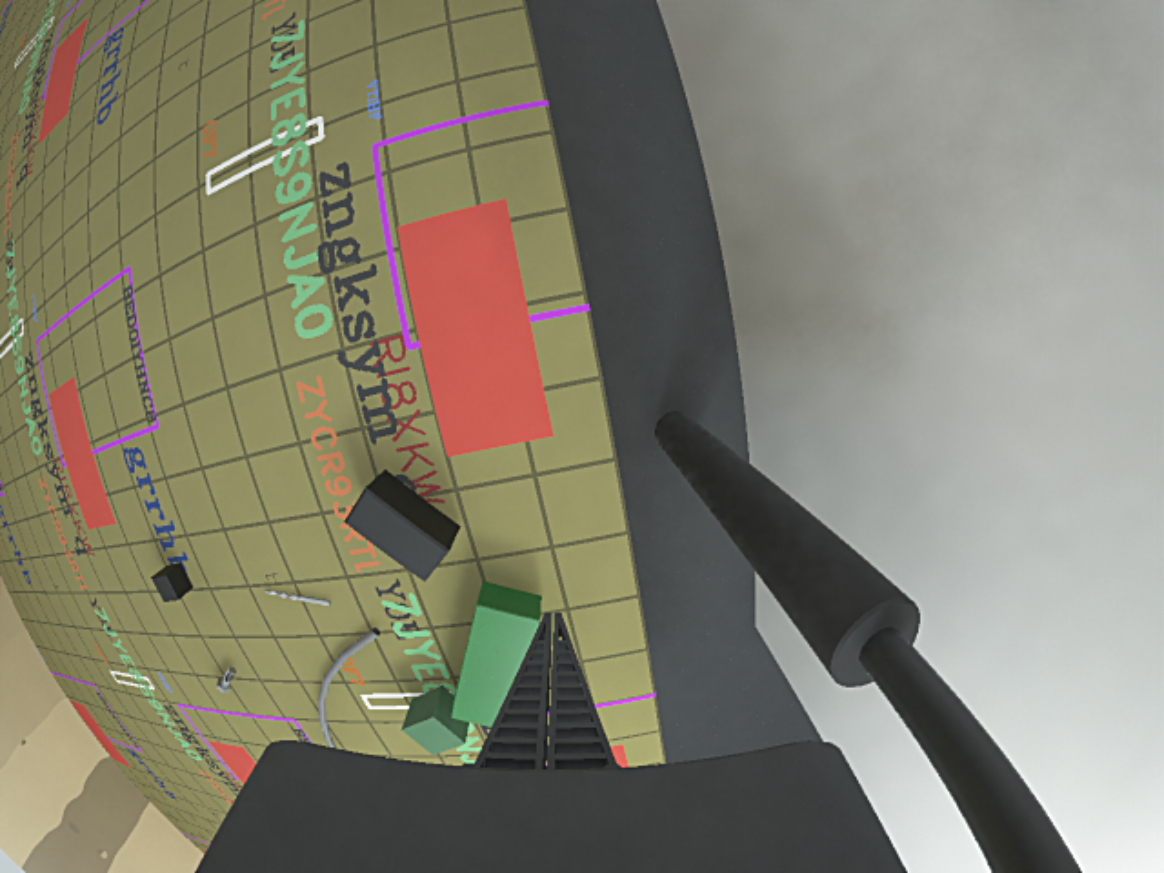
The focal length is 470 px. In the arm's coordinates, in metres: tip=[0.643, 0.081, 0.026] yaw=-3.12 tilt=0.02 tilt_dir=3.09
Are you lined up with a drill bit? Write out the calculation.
Drill bit: at (301, 597)
Where the gripper would land: (554, 521)
Gap right in the image ≈ -0.184 m
Gap up in the image ≈ -0.059 m
Image right, in the arm's axes = (cos(yaw), sin(yaw)) = (cos(-3.12), sin(-3.12)) = (-1.000, -0.022)
Image up, in the arm's axes = (-sin(yaw), cos(yaw)) = (0.022, -1.000)
Move = gap right * image right + gap up * image up = -0.184 * (-1.000, -0.022) + (-0.059) * (0.022, -1.000) = (0.183, 0.063) m
New position = tip + move = (0.643, 0.081) + (0.183, 0.063) = (0.826, 0.144) m
Distance to move = sqrt(0.183^2 + 0.063^2) = 0.194 m
Lined up (within 0.02 m)? 0.194 >= 0.02, so no
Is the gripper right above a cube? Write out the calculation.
Cube: at (435, 721)
Where the gripper would land: (554, 521)
Gap right in the image ≈ -0.089 m
Gap up in the image ≈ -0.139 m
Image right, in the arm's axes = (cos(yaw), sin(yaw)) = (cos(-3.12), sin(-3.12)) = (-1.000, -0.022)
Image up, in the arm's axes = (-sin(yaw), cos(yaw)) = (0.022, -1.000)
Move = gap right * image right + gap up * image up = -0.089 * (-1.000, -0.022) + (-0.139) * (0.022, -1.000) = (0.086, 0.141) m
New position = tip + move = (0.643, 0.081) + (0.086, 0.141) = (0.729, 0.222) m
Distance to move = sqrt(0.086^2 + 0.141^2) = 0.165 m
Lined up (within 0.02 m)? 0.165 >= 0.02, so no
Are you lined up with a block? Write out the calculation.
Block: at (402, 524)
Where the gripper would land: (554, 521)
Gap right in the image ≈ -0.081 m
Gap up in the image ≈ 0.015 m
Image right, in the arm's axes = (cos(yaw), sin(yaw)) = (cos(-3.12), sin(-3.12)) = (-1.000, -0.022)
Image up, in the arm's axes = (-sin(yaw), cos(yaw)) = (0.022, -1.000)
Move = gap right * image right + gap up * image up = -0.081 * (-1.000, -0.022) + 0.015 * (0.022, -1.000) = (0.081, -0.013) m
New position = tip + move = (0.643, 0.081) + (0.081, -0.013) = (0.724, 0.068) m
Distance to move = sqrt(0.081^2 + (-0.013)^2) = 0.082 m
Lined up (within 0.02 m)? 0.082 >= 0.02, so no
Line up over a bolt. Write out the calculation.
Bolt: at (226, 681)
Where the gripper would land: (554, 521)
Gap right in the image ≈ -0.300 m
Gap up in the image ≈ -0.159 m
Image right, in the arm's axes = (cos(yaw), sin(yaw)) = (cos(-3.12), sin(-3.12)) = (-1.000, -0.022)
Image up, in the arm's axes = (-sin(yaw), cos(yaw)) = (0.022, -1.000)
Move = gap right * image right + gap up * image up = -0.300 * (-1.000, -0.022) + (-0.159) * (0.022, -1.000) = (0.297, 0.166) m
New position = tip + move = (0.643, 0.081) + (0.297, 0.166) = (0.940, 0.247) m
Distance to move = sqrt(0.297^2 + 0.166^2) = 0.340 m
Lined up already (within 0.02 m)? 0.340 >= 0.02, so no
